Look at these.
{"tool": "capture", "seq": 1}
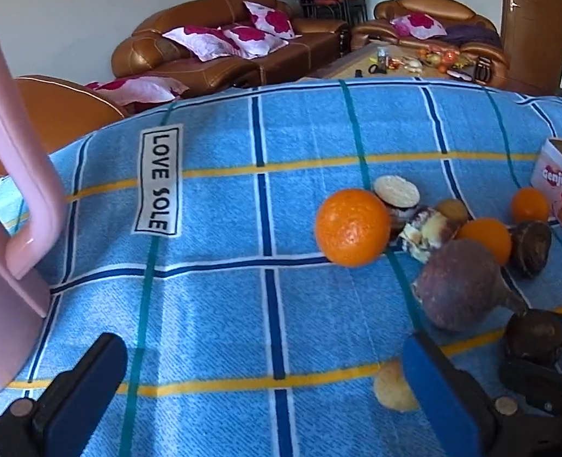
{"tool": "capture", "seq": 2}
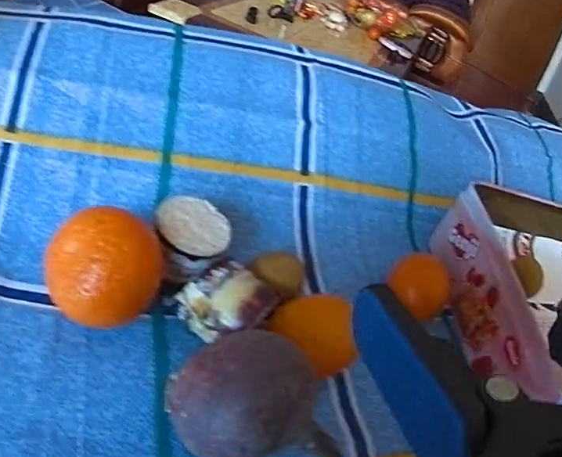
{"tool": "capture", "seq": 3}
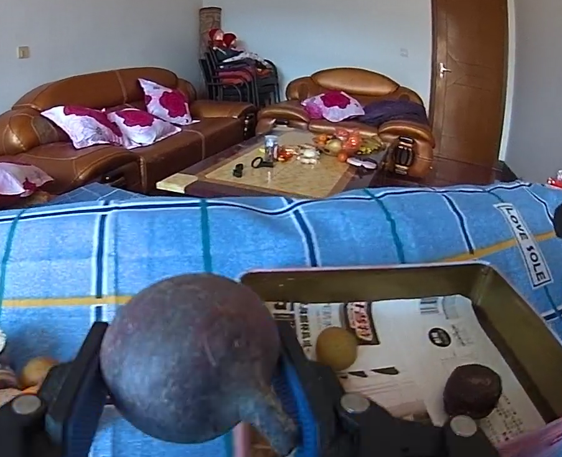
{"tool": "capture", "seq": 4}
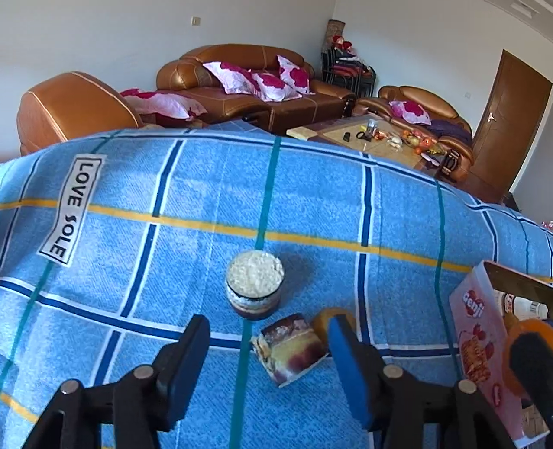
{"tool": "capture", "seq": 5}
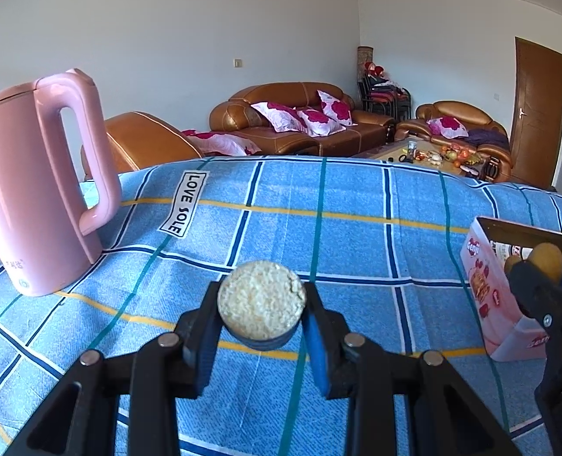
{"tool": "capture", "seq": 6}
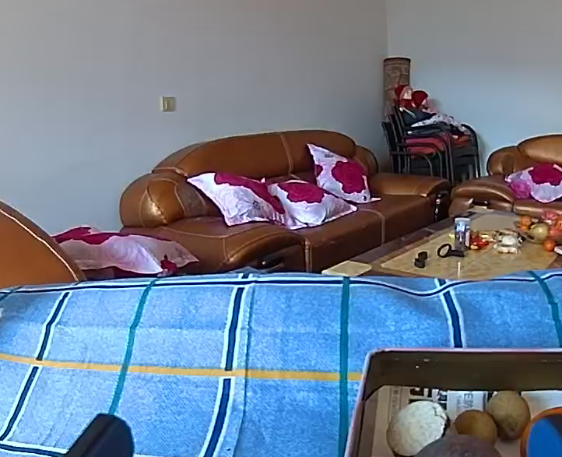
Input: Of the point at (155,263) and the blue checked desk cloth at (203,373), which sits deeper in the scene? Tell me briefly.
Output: The point at (155,263), I'd say.
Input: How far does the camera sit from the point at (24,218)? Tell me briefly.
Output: Somewhere near 3.8 ft.
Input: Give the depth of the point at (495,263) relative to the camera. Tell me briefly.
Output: About 5.0 ft from the camera.
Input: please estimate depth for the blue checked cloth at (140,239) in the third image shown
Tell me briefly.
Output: 0.9 ft.
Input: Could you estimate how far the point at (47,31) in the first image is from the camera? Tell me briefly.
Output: Around 4.6 ft.
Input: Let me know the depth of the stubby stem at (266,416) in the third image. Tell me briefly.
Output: The depth is 0.3 ft.
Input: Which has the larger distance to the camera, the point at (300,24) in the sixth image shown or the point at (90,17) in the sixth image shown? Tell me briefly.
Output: My answer is the point at (300,24) in the sixth image shown.
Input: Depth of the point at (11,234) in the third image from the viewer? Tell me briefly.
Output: Maybe 0.8 ft.
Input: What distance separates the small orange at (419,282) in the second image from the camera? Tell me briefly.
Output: Depth: 0.8 ft.
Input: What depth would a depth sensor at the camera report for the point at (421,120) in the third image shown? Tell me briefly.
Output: Somewhere near 10.3 ft.
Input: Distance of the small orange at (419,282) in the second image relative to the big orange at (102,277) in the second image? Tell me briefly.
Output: About 0.5 ft.
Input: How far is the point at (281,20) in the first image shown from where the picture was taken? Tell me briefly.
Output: Around 8.5 ft.
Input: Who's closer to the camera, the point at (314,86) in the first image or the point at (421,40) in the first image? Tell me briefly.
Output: It looks like the point at (314,86) in the first image is nearer.
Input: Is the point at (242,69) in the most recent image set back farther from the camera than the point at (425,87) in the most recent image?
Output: no
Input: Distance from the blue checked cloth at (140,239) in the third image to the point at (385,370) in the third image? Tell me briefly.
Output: 0.6 ft
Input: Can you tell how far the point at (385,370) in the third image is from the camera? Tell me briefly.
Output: 0.8 ft or so.
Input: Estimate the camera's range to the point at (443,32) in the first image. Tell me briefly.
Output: Around 8.5 ft.
